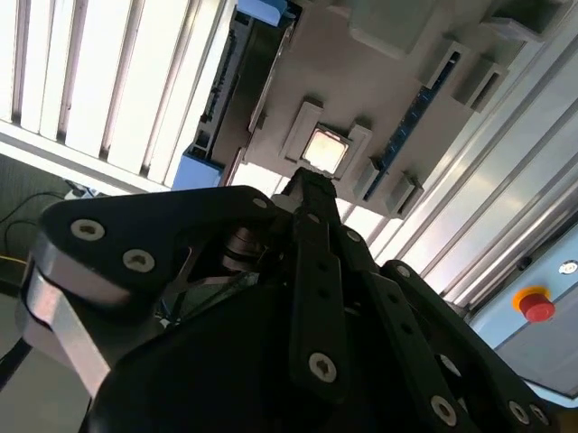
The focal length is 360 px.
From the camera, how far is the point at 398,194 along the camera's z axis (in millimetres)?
328

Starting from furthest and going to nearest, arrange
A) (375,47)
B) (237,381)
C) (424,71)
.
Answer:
(424,71)
(375,47)
(237,381)

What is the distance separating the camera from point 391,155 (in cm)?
30.2

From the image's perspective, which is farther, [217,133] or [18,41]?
[18,41]

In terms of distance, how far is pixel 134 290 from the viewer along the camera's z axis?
6.7 centimetres

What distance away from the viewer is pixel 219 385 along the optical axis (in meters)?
0.061

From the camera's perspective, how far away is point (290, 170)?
333 millimetres

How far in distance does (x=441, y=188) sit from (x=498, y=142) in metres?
0.064

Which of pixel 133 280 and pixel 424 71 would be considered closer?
pixel 133 280

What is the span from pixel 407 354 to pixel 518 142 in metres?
0.324

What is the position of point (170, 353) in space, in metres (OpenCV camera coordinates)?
(-0.020, 0.024, 0.062)

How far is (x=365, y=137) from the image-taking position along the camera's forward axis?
306 mm

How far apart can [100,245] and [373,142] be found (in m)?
0.280

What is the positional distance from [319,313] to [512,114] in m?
0.319

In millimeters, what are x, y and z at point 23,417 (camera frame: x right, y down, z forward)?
(-928, 712, 1246)

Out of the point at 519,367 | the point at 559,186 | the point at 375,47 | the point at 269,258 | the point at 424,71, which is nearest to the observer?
the point at 269,258

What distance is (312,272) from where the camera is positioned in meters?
0.089

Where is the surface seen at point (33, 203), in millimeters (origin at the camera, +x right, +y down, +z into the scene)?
(-968, -44, 1355)

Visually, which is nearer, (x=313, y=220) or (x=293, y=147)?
(x=313, y=220)

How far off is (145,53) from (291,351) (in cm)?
30.0

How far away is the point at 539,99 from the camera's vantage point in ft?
0.992

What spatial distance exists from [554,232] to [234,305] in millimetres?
406

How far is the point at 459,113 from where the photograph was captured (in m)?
0.303
